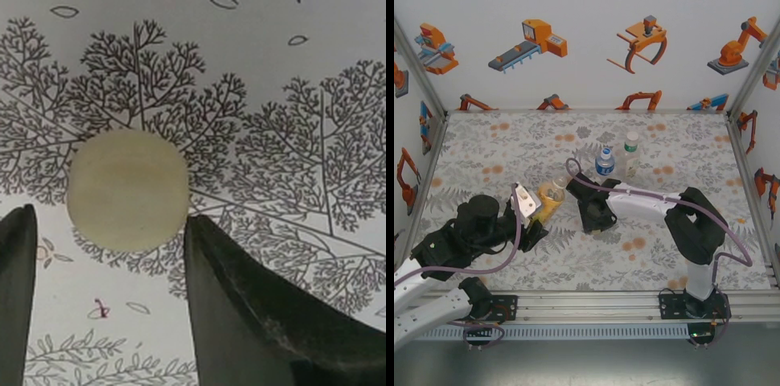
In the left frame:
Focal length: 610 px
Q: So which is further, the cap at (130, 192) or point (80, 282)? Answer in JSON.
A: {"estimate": "point (80, 282)"}
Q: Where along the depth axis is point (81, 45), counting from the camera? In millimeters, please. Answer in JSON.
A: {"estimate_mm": 131}
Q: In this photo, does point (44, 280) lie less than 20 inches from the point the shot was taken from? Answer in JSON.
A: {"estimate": true}
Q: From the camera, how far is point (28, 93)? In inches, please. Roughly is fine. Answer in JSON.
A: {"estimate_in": 5}
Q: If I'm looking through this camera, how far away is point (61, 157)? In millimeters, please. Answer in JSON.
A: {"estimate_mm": 150}
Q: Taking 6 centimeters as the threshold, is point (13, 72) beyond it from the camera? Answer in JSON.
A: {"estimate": true}
